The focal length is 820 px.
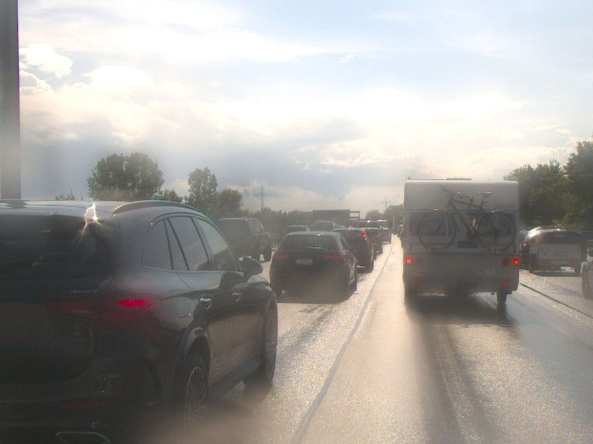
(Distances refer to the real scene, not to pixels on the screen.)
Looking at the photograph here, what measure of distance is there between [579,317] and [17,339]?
11597 millimetres

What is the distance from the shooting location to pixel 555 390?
25.1ft

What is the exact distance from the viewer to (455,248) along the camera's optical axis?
14.5 meters

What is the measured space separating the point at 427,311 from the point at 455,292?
76 centimetres

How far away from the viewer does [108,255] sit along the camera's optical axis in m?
4.67

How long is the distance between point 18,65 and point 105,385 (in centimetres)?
1982

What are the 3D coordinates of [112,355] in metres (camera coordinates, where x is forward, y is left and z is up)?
(4.13, 0.90, -0.62)

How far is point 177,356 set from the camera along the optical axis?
4791mm

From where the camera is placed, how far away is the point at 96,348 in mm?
4201

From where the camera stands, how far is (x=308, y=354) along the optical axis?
9985 mm

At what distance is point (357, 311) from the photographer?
14.6 m

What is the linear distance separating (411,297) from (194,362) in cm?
1024

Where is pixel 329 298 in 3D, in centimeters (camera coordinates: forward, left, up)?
(1764, -71, -157)

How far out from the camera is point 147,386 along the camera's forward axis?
4.27 m

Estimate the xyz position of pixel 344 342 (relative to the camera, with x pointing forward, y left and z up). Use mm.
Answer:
(11027, -644, -1541)

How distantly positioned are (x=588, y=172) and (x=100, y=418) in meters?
67.5

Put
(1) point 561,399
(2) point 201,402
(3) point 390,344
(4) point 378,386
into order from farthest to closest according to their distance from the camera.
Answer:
(3) point 390,344, (4) point 378,386, (1) point 561,399, (2) point 201,402

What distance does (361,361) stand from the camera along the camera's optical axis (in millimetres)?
9364

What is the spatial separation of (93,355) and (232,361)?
211 cm

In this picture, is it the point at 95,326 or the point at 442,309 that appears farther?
the point at 442,309

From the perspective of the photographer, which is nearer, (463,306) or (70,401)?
(70,401)

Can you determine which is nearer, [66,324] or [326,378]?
[66,324]

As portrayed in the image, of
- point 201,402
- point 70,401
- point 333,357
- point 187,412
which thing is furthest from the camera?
point 333,357
